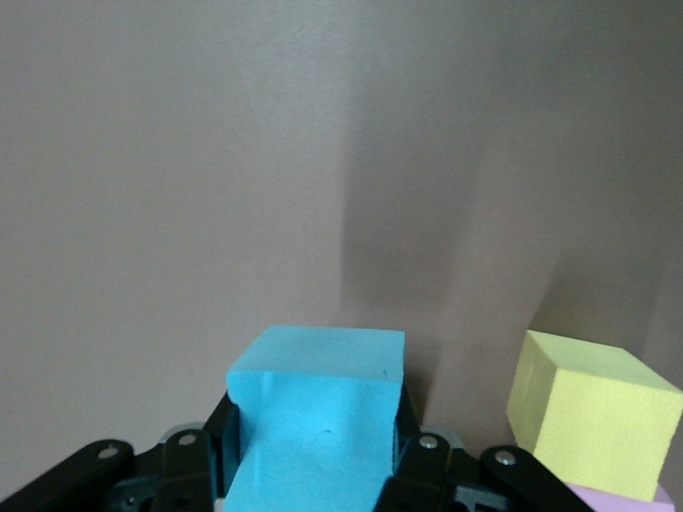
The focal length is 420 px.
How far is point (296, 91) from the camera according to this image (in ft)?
0.821

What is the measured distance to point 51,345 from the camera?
294mm

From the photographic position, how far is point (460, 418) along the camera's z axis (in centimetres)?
27.6

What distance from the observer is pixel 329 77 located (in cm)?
24.7

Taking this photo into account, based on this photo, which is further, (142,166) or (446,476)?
(142,166)

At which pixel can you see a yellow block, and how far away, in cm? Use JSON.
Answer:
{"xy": [592, 410], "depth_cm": 20.6}

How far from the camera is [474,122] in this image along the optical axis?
24.4 cm

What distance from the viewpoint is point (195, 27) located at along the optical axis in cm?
25.0

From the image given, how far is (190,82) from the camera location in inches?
10.05

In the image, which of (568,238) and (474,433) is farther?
(474,433)

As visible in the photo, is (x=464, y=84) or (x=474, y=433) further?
(x=474, y=433)

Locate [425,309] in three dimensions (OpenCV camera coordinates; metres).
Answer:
(0.052, 0.032, 0.265)

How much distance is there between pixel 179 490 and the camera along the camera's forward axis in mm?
87

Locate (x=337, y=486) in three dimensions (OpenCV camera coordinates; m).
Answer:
(-0.002, 0.075, 0.136)

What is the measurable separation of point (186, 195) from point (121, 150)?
0.051 metres

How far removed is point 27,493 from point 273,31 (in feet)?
0.806

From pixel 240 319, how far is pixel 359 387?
0.533ft

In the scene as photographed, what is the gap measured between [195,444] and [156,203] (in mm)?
199
